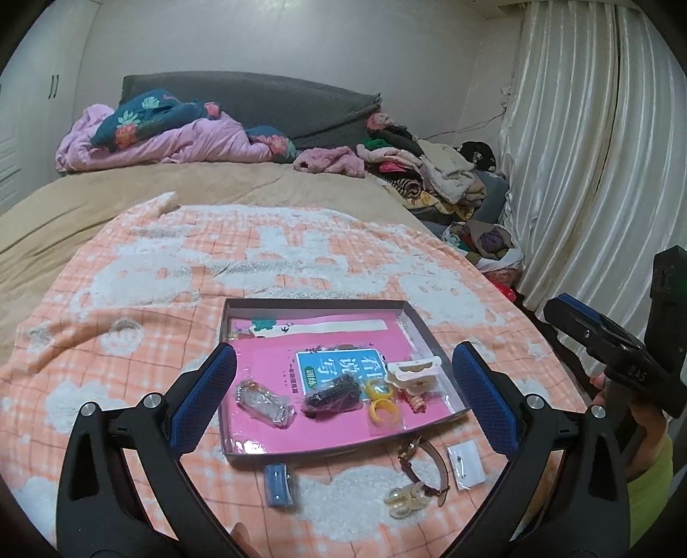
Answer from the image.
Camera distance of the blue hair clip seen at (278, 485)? Depth: 6.8 inches.
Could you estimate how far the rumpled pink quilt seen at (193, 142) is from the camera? Roughly 43.5 inches from the viewpoint.
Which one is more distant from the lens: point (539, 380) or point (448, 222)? It's point (448, 222).
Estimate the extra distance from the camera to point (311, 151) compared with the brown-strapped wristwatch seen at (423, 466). by 48.6 inches
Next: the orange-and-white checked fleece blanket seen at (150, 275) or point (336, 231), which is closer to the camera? The orange-and-white checked fleece blanket seen at (150, 275), it seems.
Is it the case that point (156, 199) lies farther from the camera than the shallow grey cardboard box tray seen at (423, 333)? Yes
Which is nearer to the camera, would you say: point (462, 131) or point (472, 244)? point (472, 244)
